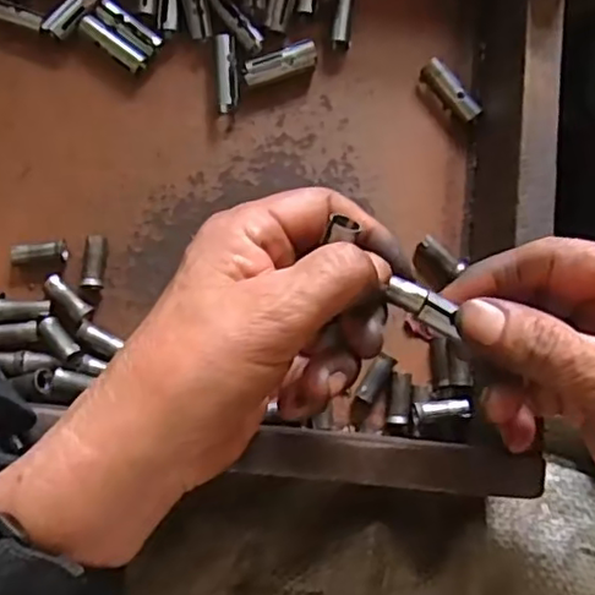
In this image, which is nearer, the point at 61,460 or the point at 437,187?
the point at 61,460

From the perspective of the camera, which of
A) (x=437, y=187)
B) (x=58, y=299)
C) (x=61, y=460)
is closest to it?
(x=61, y=460)

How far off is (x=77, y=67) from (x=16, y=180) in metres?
0.064

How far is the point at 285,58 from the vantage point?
33.9 centimetres

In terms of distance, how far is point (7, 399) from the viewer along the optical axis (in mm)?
246

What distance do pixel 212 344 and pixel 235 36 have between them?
0.195 m

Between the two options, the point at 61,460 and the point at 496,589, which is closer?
the point at 61,460

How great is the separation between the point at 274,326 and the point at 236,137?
0.159 metres

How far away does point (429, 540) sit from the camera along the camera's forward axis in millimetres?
335

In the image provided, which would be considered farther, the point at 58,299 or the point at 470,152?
the point at 470,152

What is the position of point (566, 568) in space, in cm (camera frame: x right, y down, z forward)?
(11.8, 11.9, 32.0)

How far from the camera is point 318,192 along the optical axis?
0.834 ft

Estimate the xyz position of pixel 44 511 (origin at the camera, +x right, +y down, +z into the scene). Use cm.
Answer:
(-7.6, 6.4, 21.2)

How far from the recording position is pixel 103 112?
340 millimetres

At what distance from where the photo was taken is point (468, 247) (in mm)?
349

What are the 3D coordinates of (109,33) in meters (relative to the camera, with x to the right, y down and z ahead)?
(-0.093, -0.131, 0.335)

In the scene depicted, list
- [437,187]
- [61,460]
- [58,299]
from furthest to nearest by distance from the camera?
[437,187] → [58,299] → [61,460]

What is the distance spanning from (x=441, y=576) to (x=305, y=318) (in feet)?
0.575

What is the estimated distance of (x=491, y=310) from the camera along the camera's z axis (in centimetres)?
24.5

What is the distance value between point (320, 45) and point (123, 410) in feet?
0.735

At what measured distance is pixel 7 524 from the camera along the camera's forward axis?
209 mm

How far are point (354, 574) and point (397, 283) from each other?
6.08 inches

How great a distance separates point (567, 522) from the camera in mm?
329
